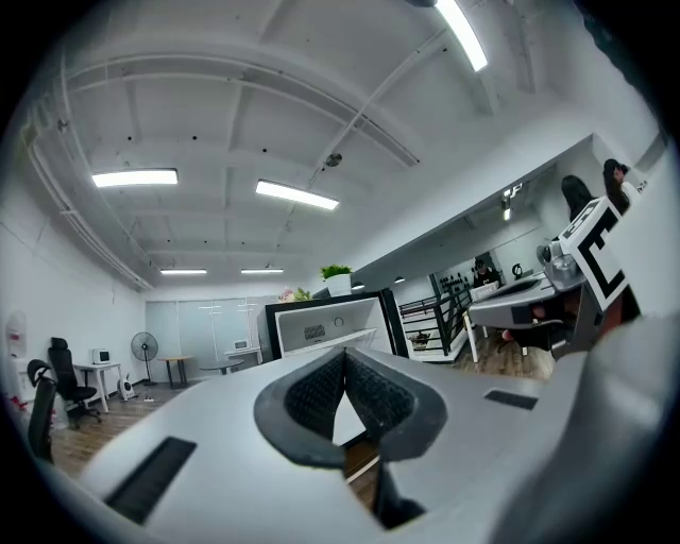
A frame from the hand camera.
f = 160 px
Give the depth of the fridge located at (324, 324) relative to the camera. 0.65 m.
Judging from the image, how far is the fridge located at (324, 324) from pixel (386, 241)? 2.83 m.
Can you see whether pixel (202, 241) or pixel (330, 410) is farther from the camera? Pixel (202, 241).
Give the 3D distance separating pixel (447, 371) and pixel (330, 410). 0.07 m.
Pixel (232, 339) is how far from the camera? 3.93 m.
what depth is pixel (237, 316) at 4.29 m.
